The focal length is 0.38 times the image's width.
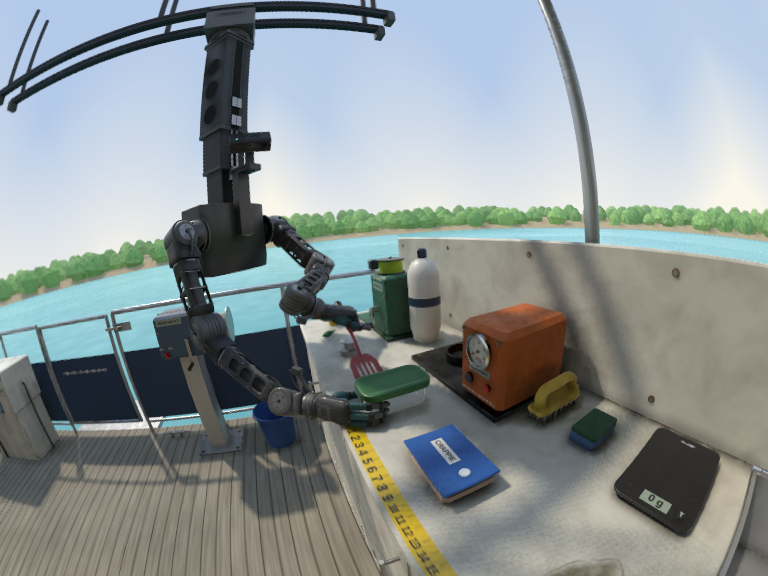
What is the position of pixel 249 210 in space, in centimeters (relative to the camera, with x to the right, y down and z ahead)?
(-50.7, -29.2, 100.3)

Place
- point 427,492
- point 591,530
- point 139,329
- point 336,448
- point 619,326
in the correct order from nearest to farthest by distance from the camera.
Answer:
point 591,530, point 427,492, point 619,326, point 336,448, point 139,329

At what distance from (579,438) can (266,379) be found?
0.706 meters

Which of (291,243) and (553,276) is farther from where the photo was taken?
(291,243)

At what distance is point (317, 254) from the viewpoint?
112.3cm

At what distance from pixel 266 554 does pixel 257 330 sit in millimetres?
6120

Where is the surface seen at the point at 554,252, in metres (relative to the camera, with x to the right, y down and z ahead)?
(0.426, -0.089, 0.647)

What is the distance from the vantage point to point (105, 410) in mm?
1466

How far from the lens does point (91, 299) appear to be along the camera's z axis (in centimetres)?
1575.0

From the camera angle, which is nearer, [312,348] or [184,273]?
[184,273]

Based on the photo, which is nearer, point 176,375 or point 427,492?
point 427,492

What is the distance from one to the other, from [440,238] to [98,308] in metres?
19.685

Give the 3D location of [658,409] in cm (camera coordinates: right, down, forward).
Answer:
(57.7, 25.6, 38.7)

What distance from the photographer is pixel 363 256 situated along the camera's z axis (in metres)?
23.609

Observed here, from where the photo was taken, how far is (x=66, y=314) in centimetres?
1035.8

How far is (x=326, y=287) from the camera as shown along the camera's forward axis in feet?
36.902

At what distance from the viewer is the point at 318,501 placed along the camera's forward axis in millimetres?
1224

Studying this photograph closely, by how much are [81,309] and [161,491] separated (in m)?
20.745

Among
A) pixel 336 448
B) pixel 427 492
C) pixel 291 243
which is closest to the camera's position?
pixel 427 492

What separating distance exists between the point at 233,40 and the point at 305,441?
2272 millimetres

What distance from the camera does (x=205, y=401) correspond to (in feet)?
5.001

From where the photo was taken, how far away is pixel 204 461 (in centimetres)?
144.2

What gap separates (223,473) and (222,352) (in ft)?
4.193
